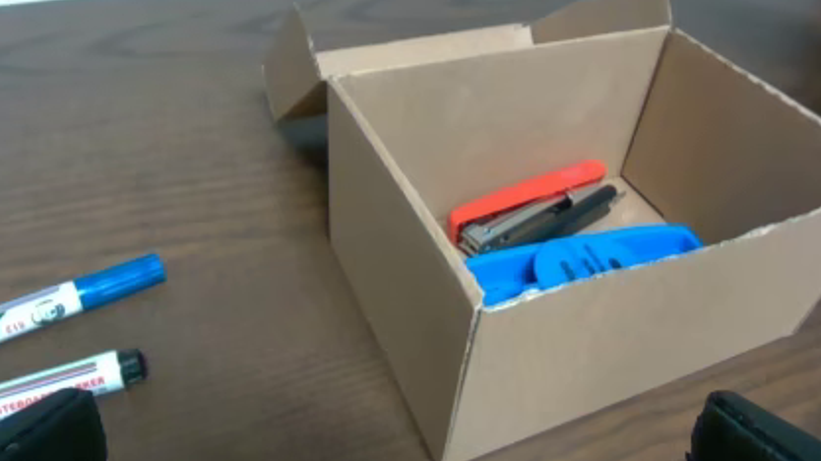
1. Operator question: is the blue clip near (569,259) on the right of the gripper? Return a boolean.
true
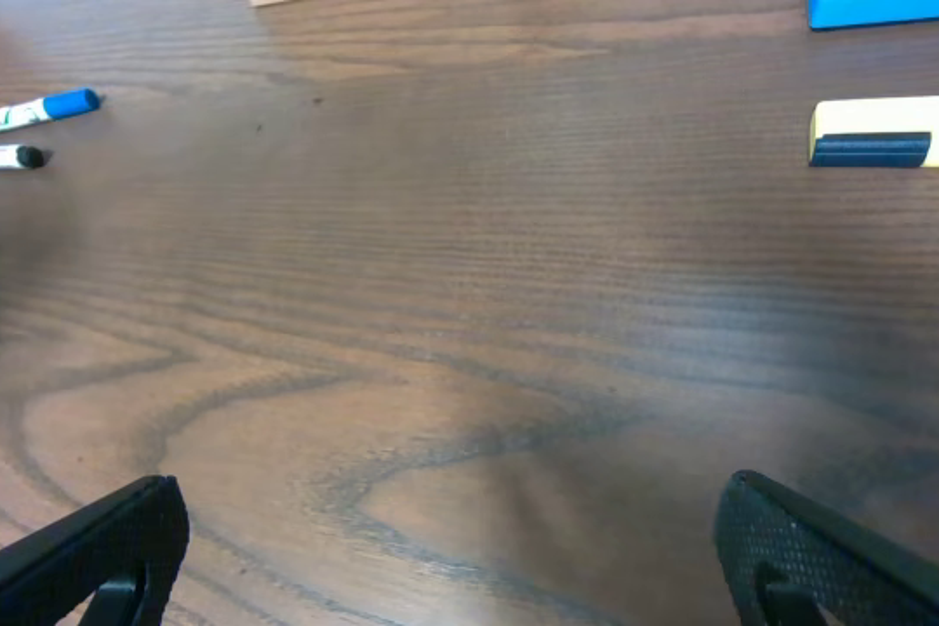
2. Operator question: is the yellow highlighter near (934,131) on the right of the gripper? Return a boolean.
true
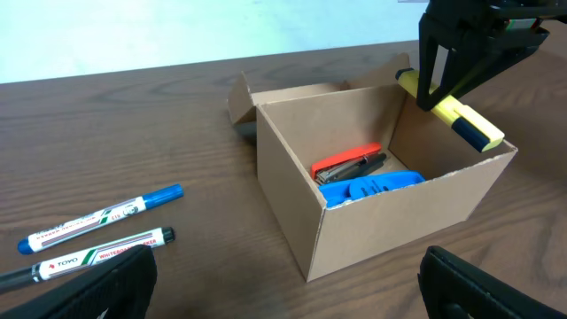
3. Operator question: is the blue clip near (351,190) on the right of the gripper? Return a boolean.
true
